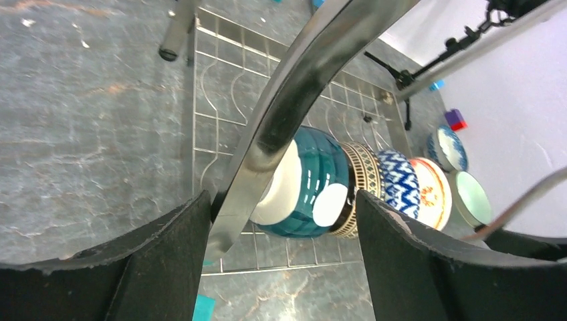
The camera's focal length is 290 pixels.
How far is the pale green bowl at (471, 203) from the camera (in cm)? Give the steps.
Physical size ≈ 11.4 cm
Opposite edges: (467, 172), (473, 227)
Apparent size = √((473 - 467)² + (227 - 172)²) = 55 px
Depth = focal length × physical size / apparent size = 290 × 11.4 / 55 = 60.1 cm
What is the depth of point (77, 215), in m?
0.251
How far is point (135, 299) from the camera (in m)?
0.071
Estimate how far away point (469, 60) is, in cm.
77.8
